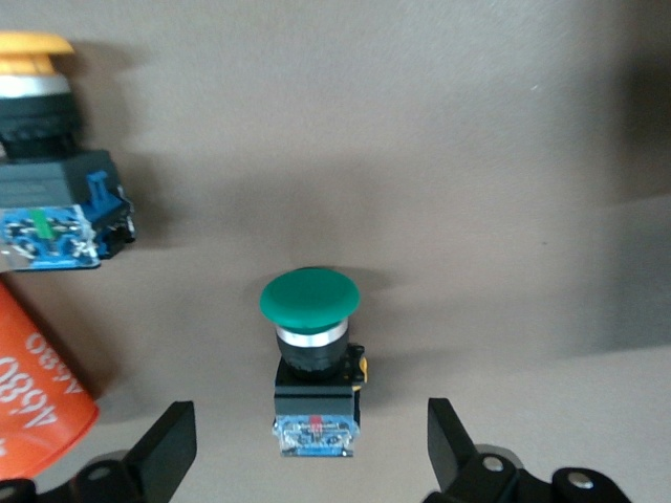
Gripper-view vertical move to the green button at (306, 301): up
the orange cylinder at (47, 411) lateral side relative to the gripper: left
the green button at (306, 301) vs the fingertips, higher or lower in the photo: higher
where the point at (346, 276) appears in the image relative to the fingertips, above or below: above
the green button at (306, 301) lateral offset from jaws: left by 0.2 cm
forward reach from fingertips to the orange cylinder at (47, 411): 0.7 cm
